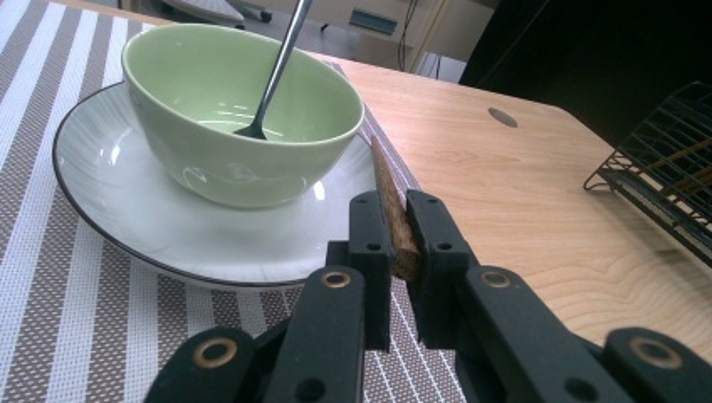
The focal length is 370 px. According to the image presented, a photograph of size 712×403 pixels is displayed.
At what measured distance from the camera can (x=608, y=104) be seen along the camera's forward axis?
1.329 meters

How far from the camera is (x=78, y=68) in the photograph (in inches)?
10.29

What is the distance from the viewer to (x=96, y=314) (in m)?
0.149

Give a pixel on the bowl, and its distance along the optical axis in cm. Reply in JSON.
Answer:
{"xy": [239, 108], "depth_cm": 23.9}

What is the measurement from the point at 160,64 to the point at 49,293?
0.120 metres

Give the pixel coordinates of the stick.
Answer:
(390,202)

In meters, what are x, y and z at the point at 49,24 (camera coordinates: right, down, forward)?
(-0.245, -0.141, 0.288)

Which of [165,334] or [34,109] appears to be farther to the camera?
[34,109]

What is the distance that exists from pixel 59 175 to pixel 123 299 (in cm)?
5.9

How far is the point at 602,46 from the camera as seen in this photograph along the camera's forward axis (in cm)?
136.5

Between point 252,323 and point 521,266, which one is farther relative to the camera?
point 521,266

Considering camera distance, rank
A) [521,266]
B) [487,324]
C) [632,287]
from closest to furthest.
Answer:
[487,324]
[521,266]
[632,287]

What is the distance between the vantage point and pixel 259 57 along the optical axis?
9.20 inches

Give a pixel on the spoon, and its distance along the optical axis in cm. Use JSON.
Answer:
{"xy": [277, 68], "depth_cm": 22.6}

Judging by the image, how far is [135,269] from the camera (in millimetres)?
169

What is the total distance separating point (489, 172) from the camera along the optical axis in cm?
37.9

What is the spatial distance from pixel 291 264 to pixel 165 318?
0.062 metres

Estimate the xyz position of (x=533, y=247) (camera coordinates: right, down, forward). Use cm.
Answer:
(14.8, 3.9, 30.6)

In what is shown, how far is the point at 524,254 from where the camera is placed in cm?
29.4
